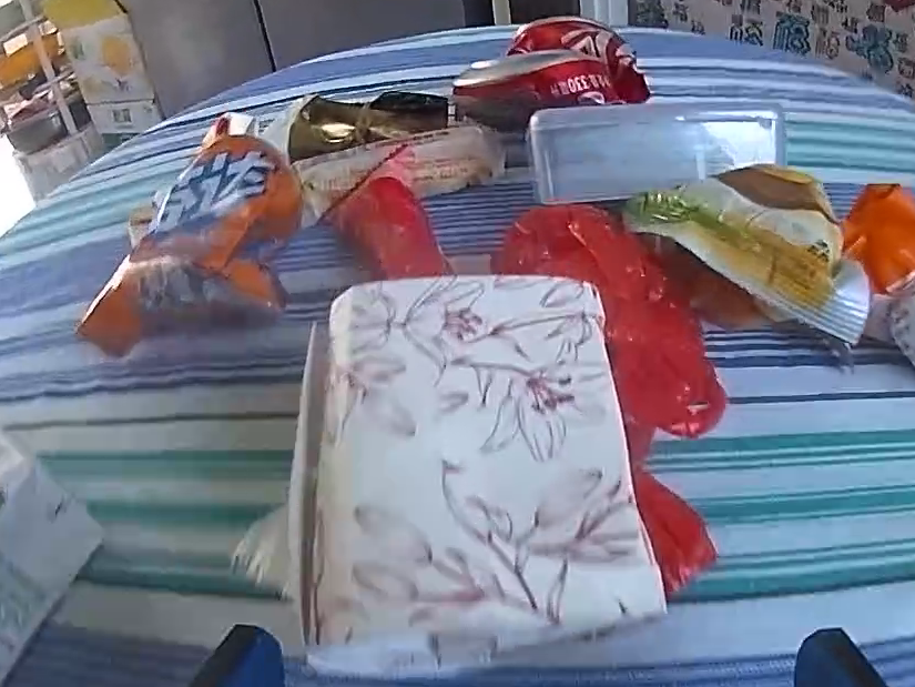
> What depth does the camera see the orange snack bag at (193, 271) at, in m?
about 0.184 m
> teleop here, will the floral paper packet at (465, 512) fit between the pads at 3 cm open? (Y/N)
N
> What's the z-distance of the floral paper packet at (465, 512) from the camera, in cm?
about 13.1 cm
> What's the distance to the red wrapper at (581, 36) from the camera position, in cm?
about 25.6 cm
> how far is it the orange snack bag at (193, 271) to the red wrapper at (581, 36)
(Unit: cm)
about 18.7 cm
